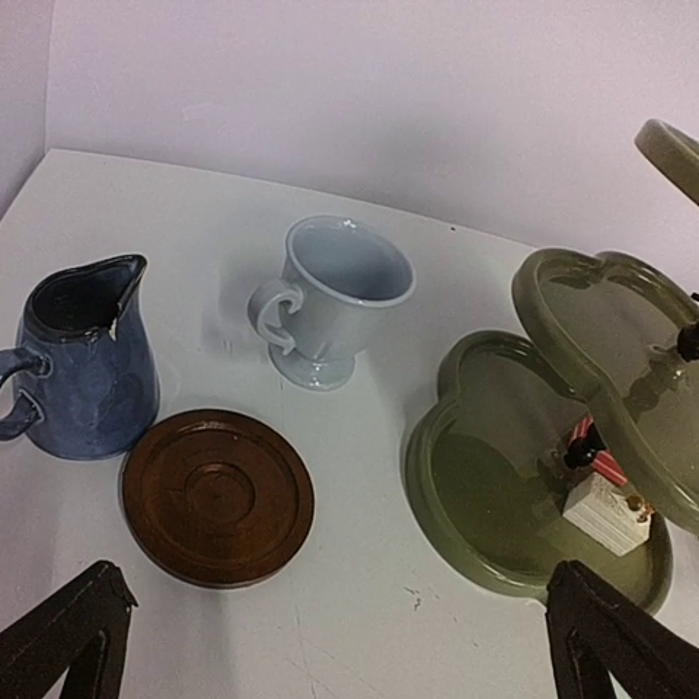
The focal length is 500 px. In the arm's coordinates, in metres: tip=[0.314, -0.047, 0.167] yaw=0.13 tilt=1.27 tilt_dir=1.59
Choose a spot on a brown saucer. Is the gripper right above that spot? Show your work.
Brown saucer: at (217, 491)
Where the gripper would land: (230, 677)
Error right in the picture: about -0.020 m
Error up in the picture: about 0.102 m
Picture right, in the arm's axes = (cos(yaw), sin(yaw)) = (cos(0.13), sin(0.13)) = (0.992, 0.130)
Picture up, in the arm's axes = (-sin(yaw), cos(yaw)) = (-0.130, 0.992)
Move = error right * picture right + error up * picture up = -0.020 * (0.992, 0.130) + 0.102 * (-0.130, 0.992) = (-0.033, 0.099) m
New position = tip + move = (0.314, -0.047) + (-0.033, 0.099) = (0.281, 0.052) m
Length of the move = sqrt((-0.033)^2 + 0.099^2) = 0.104 m
Lined up (within 0.02 m)? 0.104 >= 0.02, so no
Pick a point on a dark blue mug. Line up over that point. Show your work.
Dark blue mug: at (79, 367)
Where the gripper would land: (230, 677)
Error right in the picture: about -0.104 m
Error up in the picture: about 0.118 m
Picture right, in the arm's axes = (cos(yaw), sin(yaw)) = (cos(0.13), sin(0.13)) = (0.992, 0.130)
Picture up, in the arm's axes = (-sin(yaw), cos(yaw)) = (-0.130, 0.992)
Move = error right * picture right + error up * picture up = -0.104 * (0.992, 0.130) + 0.118 * (-0.130, 0.992) = (-0.119, 0.104) m
New position = tip + move = (0.314, -0.047) + (-0.119, 0.104) = (0.195, 0.057) m
Length of the move = sqrt((-0.119)^2 + 0.104^2) = 0.158 m
Already lined up (within 0.02 m)? 0.158 >= 0.02, so no
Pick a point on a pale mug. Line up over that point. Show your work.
Pale mug: at (350, 312)
Where the gripper would land: (230, 677)
Error right in the picture: about 0.032 m
Error up in the picture: about 0.188 m
Picture right, in the arm's axes = (cos(yaw), sin(yaw)) = (cos(0.13), sin(0.13)) = (0.992, 0.130)
Picture up, in the arm's axes = (-sin(yaw), cos(yaw)) = (-0.130, 0.992)
Move = error right * picture right + error up * picture up = 0.032 * (0.992, 0.130) + 0.188 * (-0.130, 0.992) = (0.007, 0.191) m
New position = tip + move = (0.314, -0.047) + (0.007, 0.191) = (0.321, 0.144) m
Length of the move = sqrt(0.007^2 + 0.191^2) = 0.191 m
Already lined up (within 0.02 m)? 0.191 >= 0.02, so no
